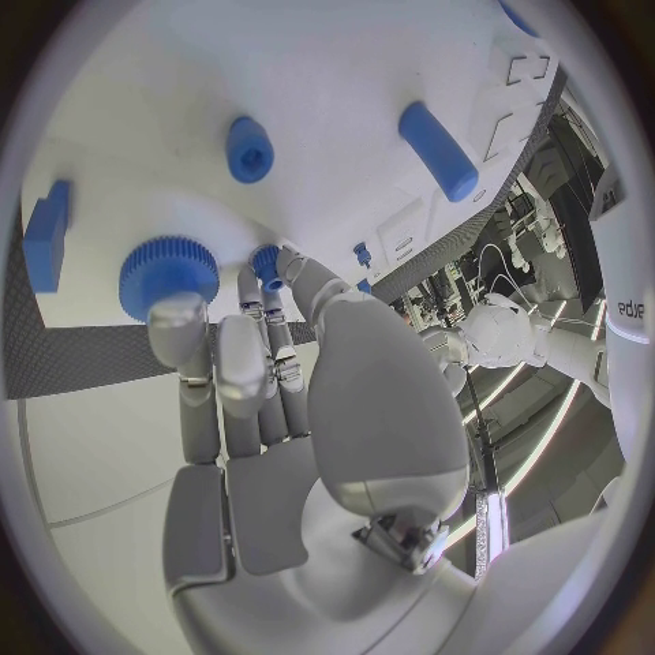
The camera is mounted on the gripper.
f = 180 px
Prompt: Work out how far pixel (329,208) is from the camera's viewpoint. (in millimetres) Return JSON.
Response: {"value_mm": 109}

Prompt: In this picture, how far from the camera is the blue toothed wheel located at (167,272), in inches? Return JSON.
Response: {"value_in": 2.7}

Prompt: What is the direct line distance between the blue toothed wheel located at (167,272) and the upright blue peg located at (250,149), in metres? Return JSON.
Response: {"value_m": 0.066}

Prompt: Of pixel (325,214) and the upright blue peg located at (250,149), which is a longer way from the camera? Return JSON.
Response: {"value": "pixel (325,214)"}

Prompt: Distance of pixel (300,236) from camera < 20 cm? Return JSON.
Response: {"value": true}

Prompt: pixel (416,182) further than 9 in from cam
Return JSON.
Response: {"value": false}

